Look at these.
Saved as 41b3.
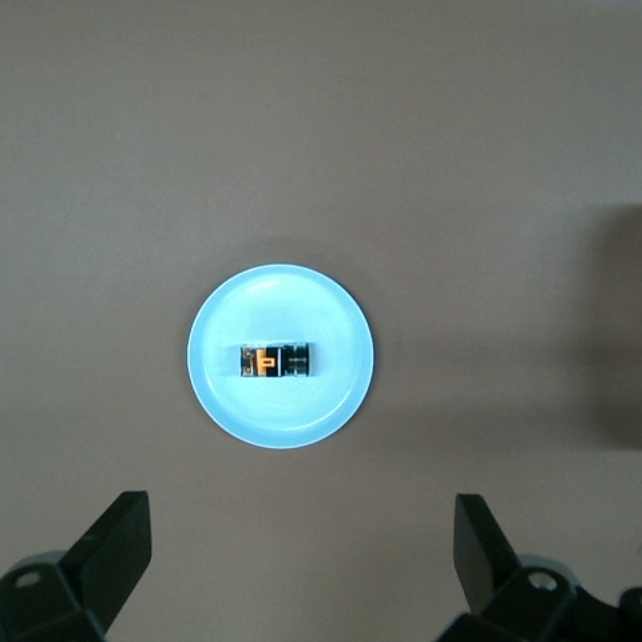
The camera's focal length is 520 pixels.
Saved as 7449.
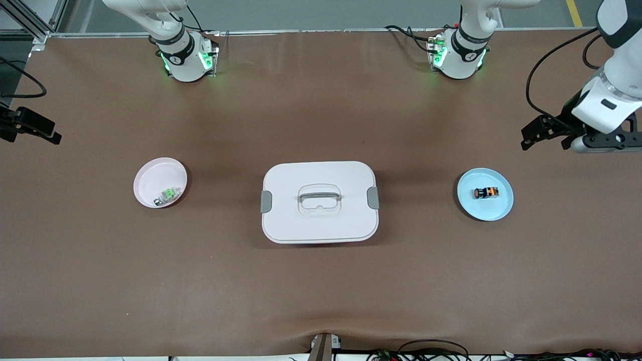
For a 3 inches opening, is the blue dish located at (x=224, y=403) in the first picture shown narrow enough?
no
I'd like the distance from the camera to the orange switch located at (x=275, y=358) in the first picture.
about 19.7 inches
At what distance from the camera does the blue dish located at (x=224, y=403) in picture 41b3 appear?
about 21.1 inches
